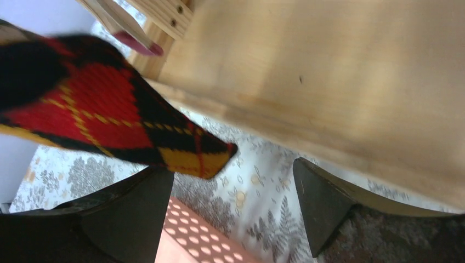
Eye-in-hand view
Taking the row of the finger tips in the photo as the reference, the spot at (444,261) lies below it.
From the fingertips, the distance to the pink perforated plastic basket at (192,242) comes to 9.1 cm.
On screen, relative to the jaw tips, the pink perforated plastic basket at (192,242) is lower.
